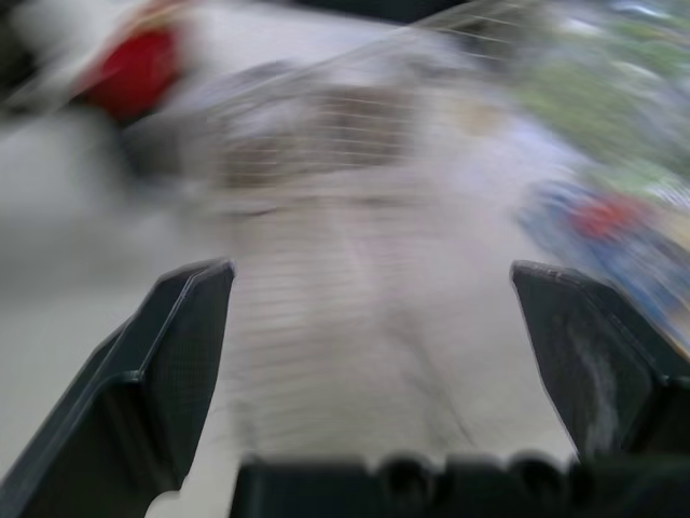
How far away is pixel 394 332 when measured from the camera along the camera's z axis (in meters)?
0.32

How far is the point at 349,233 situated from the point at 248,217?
8.9 cm

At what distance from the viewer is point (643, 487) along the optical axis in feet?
0.15

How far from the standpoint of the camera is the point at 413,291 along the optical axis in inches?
13.55

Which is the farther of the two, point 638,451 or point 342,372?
point 342,372

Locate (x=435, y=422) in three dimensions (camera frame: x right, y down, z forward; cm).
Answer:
(6.1, 11.0, 27.4)

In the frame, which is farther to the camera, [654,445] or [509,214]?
[509,214]

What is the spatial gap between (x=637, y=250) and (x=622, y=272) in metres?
0.02

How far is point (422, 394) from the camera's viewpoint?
11.28 inches

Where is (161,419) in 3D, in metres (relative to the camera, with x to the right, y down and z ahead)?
(-0.027, 0.025, 0.062)

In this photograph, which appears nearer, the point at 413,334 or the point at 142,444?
the point at 142,444

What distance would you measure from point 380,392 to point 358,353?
0.104 ft

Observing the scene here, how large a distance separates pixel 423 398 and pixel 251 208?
0.21m

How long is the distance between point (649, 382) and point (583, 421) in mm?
18

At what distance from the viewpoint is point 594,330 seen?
69 millimetres

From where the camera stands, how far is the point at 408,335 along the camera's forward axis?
316 millimetres

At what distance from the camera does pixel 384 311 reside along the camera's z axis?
0.33 m

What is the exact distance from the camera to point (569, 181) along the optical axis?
1.503ft

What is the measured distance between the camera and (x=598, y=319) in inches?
2.68

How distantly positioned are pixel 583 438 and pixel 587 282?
0.03 meters

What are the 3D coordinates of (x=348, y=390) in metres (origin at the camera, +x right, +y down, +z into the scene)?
(0.004, 0.090, 0.280)

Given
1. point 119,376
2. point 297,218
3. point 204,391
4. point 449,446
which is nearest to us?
point 119,376

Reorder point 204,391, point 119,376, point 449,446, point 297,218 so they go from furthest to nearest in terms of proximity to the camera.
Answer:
point 297,218 > point 449,446 > point 204,391 > point 119,376
